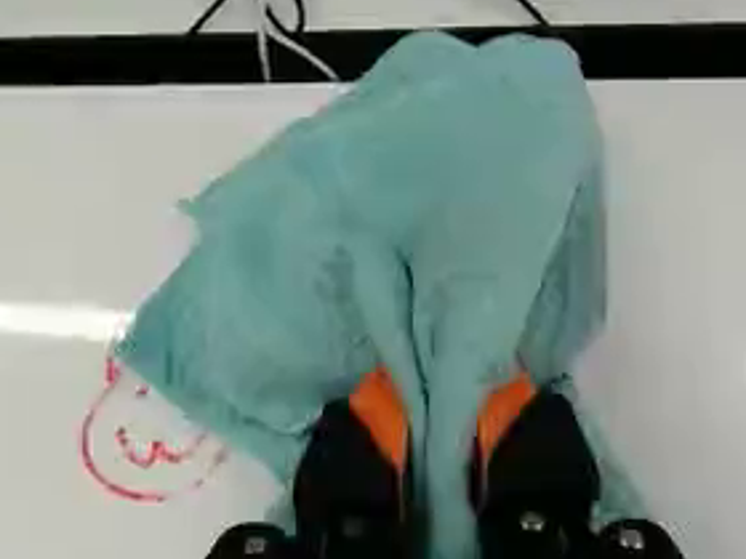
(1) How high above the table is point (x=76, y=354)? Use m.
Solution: 0.000 meters.
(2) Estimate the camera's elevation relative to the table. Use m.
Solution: 0.213 meters.
